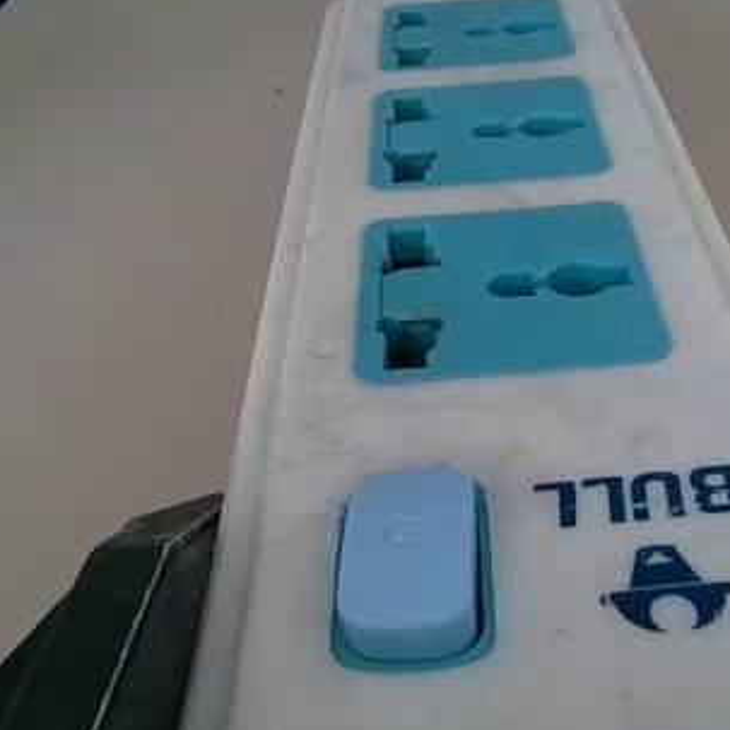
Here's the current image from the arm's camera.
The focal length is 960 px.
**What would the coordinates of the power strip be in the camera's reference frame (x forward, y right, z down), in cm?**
(7.2, 0.8, 1.7)

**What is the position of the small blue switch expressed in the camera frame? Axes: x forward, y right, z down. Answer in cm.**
(7.4, -0.3, 1.0)

